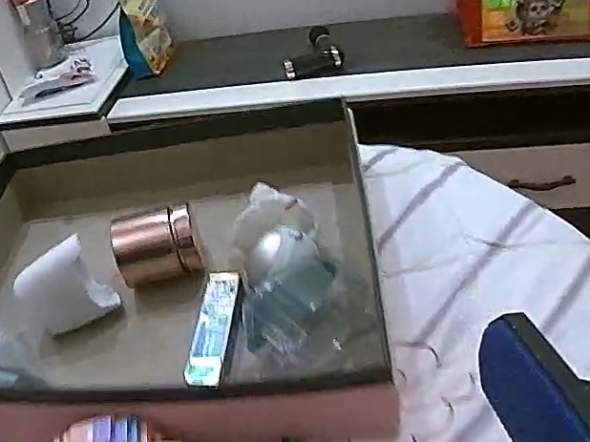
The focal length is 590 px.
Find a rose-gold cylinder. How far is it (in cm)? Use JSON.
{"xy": [154, 244], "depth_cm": 35.7}
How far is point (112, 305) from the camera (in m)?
0.354
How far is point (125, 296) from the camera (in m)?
0.374
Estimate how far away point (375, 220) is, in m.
0.384
